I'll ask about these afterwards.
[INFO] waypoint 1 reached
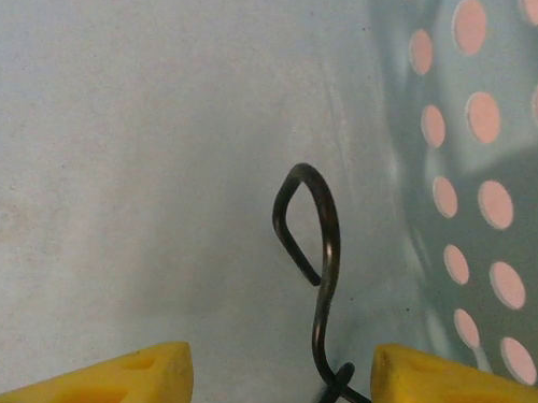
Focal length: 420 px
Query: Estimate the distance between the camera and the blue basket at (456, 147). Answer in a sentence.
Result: The estimated depth of the blue basket at (456, 147) from the camera is 3.1 inches.
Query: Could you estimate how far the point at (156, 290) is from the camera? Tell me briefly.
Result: The depth of the point at (156, 290) is 4.0 inches.
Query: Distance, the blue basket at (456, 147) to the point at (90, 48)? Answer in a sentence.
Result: In the real scene, the blue basket at (456, 147) and the point at (90, 48) are separated by 3.1 inches, point to point.
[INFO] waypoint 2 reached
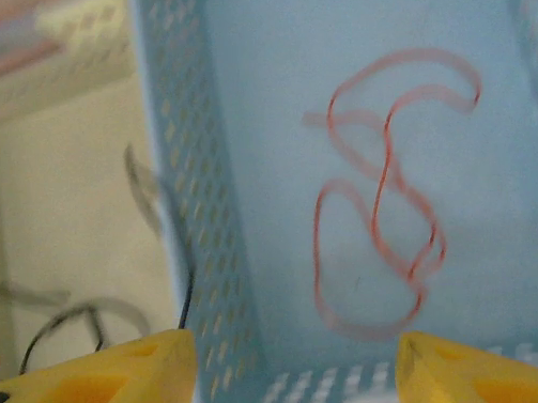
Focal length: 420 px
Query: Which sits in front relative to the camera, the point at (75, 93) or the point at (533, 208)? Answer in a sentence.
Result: Of the point at (533, 208) and the point at (75, 93), the one nearer the lens is the point at (533, 208).
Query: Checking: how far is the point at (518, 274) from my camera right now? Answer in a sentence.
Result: Measured from the camera, the point at (518, 274) is 8.9 inches away.
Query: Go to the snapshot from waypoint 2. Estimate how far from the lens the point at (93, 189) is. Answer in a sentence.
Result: From the lens, the point at (93, 189) is about 13.0 inches away.
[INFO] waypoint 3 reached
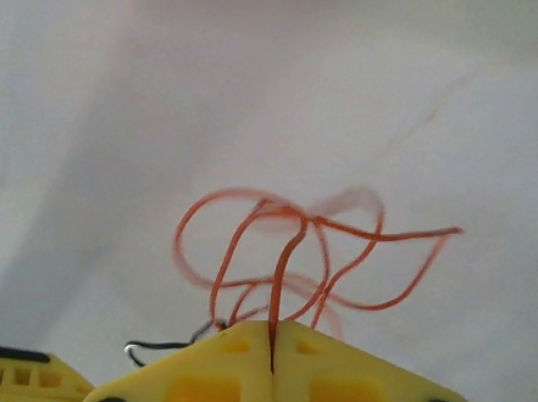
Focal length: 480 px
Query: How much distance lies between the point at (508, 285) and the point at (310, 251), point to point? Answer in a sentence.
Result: The direct distance between the point at (508, 285) and the point at (310, 251) works out to 3.5 inches.
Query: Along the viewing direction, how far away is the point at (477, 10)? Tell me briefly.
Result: The scene depth at the point at (477, 10) is 7.5 inches.
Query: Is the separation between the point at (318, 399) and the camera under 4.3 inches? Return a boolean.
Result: True
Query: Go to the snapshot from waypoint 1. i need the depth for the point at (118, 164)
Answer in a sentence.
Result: The point at (118, 164) appears at a camera distance of 3.8 inches.
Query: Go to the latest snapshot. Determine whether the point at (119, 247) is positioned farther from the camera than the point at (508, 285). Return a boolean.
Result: True
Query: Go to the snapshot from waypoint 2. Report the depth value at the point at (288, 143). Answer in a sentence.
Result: From the look of it, the point at (288, 143) is 10.9 inches from the camera.
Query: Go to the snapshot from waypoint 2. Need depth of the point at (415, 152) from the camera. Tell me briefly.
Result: The point at (415, 152) is at a depth of 9.8 inches.
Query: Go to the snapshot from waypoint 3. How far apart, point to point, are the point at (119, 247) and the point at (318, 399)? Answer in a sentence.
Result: The estimated distance from the point at (318, 399) to the point at (119, 247) is 10.9 inches.
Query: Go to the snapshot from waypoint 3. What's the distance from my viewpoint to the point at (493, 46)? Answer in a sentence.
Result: From the look of it, the point at (493, 46) is 7.4 inches from the camera.
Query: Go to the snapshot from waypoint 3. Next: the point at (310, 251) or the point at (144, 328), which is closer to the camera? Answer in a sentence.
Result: Looking at the point at (310, 251) and the point at (144, 328), the camera sits closer to the point at (310, 251).
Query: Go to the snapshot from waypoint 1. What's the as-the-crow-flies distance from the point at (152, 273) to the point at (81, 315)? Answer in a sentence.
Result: The point at (81, 315) lies at a distance from the point at (152, 273) of about 0.8 inches.
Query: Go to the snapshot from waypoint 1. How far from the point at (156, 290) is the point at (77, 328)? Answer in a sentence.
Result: Between the point at (77, 328) and the point at (156, 290), the distance is 0.8 inches.
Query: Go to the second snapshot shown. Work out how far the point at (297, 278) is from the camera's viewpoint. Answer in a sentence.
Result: The distance from the camera to the point at (297, 278) is 10.6 inches.
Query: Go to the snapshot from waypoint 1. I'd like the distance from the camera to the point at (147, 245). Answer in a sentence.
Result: Seen from the camera, the point at (147, 245) lies at a depth of 3.9 inches.
